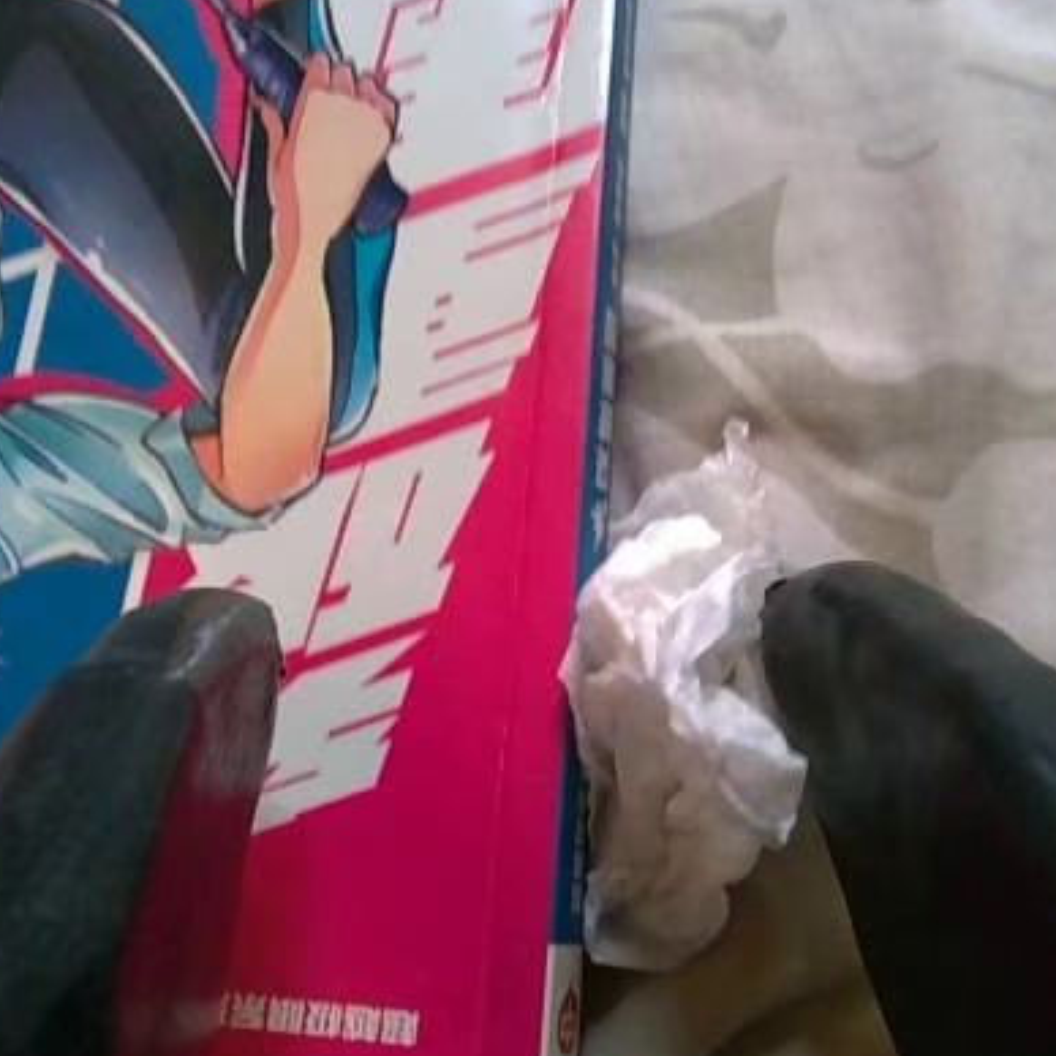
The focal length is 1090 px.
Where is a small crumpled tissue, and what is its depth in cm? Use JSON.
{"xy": [687, 698], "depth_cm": 10.0}
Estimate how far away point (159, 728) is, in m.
0.07
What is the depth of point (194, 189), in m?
0.13
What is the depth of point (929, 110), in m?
0.12
